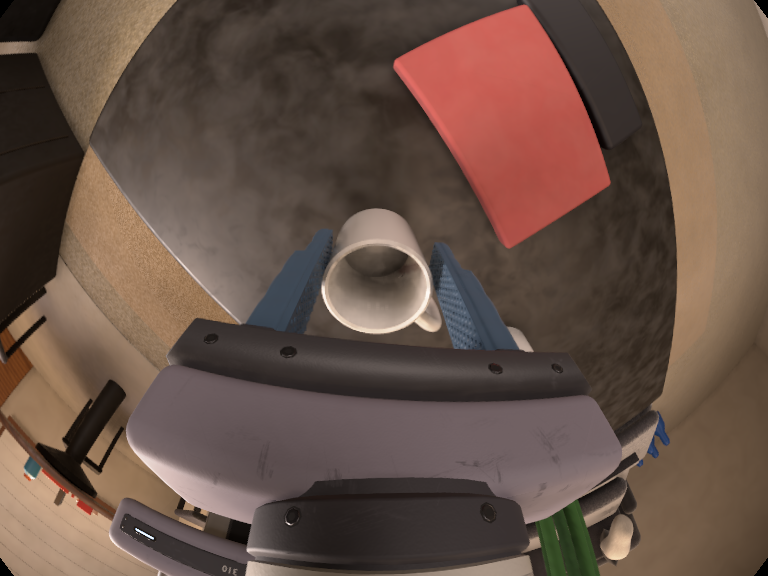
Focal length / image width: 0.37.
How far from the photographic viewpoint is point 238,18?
169mm

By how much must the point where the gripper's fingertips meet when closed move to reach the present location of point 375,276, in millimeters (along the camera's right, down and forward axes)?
(-6, 17, 44)

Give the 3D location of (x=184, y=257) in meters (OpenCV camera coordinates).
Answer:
(-0.258, -0.039, 0.301)

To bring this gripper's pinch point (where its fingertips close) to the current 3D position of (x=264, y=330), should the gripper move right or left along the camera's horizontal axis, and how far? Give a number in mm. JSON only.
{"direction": "left", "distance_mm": 34}

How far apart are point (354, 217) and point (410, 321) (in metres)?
0.09

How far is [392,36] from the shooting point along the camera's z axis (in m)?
0.19

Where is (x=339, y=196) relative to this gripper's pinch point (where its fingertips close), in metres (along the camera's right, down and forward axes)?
(-0.044, -0.065, 0.068)

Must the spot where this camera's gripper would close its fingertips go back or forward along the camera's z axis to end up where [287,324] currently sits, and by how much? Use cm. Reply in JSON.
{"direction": "back", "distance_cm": 10.8}

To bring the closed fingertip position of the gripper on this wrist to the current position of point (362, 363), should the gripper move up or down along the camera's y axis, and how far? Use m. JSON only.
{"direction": "down", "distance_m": 0.047}

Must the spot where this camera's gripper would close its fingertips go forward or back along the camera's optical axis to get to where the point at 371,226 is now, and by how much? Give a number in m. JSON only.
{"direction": "back", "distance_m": 0.028}

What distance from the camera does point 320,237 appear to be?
0.18 m

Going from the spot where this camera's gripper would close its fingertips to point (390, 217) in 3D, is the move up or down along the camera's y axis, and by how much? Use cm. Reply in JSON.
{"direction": "up", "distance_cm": 2.4}

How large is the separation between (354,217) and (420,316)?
0.09 m

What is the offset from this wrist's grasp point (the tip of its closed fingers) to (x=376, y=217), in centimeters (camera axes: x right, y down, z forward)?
(-0.4, -2.2, -1.0)

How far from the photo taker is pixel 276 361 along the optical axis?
6.8 cm

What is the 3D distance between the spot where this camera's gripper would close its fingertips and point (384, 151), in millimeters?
114

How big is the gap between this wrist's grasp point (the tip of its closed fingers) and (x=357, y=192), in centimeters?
9.8

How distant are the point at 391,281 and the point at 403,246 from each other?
0.266 ft

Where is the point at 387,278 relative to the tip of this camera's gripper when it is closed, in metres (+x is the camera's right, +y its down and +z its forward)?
(0.004, 0.019, 0.039)

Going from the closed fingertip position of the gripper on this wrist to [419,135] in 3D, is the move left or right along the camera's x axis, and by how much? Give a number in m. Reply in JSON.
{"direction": "right", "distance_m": 0.036}
